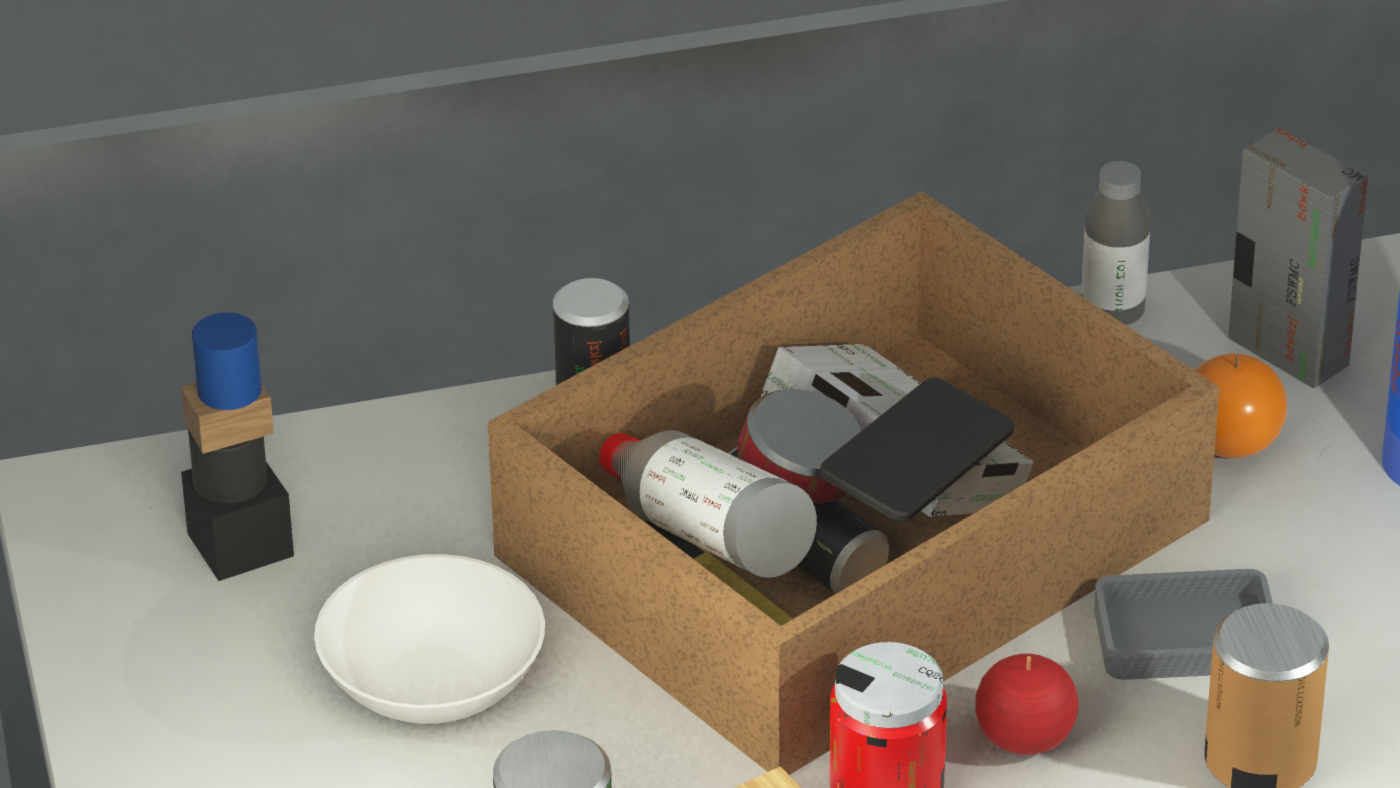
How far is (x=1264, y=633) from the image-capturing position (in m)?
2.973

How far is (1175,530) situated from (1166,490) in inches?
1.76

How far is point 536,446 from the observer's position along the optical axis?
3112mm

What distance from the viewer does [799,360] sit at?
3.251 meters

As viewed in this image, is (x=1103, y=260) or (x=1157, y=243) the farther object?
(x=1157, y=243)

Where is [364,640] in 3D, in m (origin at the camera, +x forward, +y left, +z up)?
(3.118, 0.226, -0.166)

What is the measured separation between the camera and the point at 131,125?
336.5cm

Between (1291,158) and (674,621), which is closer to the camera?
(674,621)

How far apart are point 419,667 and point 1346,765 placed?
2.040 feet

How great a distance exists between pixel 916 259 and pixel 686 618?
16.96 inches

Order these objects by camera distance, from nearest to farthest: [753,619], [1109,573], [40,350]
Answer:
[753,619] → [1109,573] → [40,350]

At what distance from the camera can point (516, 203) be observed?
3.484 m

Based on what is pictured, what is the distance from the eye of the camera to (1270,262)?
3315mm

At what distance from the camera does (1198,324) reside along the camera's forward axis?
133.97 inches

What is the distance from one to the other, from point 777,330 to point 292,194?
1.317ft

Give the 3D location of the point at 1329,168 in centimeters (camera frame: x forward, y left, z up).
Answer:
(326.3, -44.5, 15.9)

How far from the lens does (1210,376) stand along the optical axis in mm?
3250
